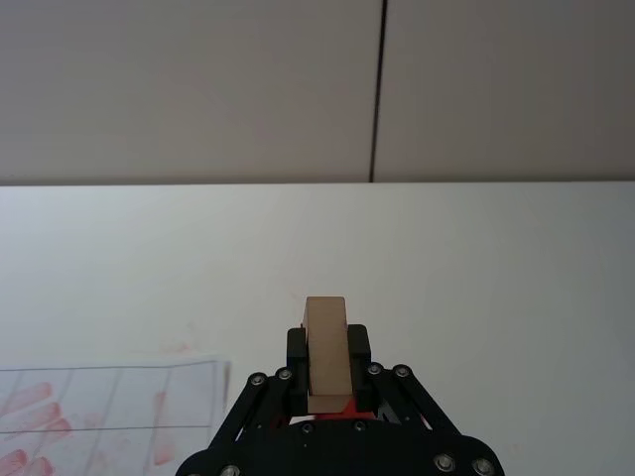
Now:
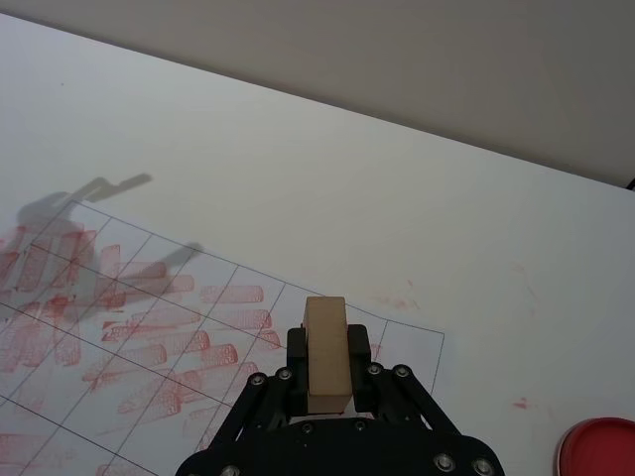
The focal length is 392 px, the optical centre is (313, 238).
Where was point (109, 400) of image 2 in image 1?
out of view
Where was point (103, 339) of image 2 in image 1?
out of view
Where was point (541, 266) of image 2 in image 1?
[299, 271]
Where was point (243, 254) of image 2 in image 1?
[30, 357]
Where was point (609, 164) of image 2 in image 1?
[341, 169]
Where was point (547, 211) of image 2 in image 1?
[300, 223]
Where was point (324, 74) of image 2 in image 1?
[91, 161]
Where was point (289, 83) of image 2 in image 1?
[63, 177]
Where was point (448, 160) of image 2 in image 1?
[217, 205]
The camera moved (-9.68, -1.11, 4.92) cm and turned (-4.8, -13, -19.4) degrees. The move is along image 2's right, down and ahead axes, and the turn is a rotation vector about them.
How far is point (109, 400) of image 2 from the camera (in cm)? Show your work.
Same point in image 1: out of view, so can't triangulate
Depth ≈ 20.3 cm
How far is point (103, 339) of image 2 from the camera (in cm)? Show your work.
Same point in image 1: out of view, so can't triangulate
Depth ≈ 22.4 cm
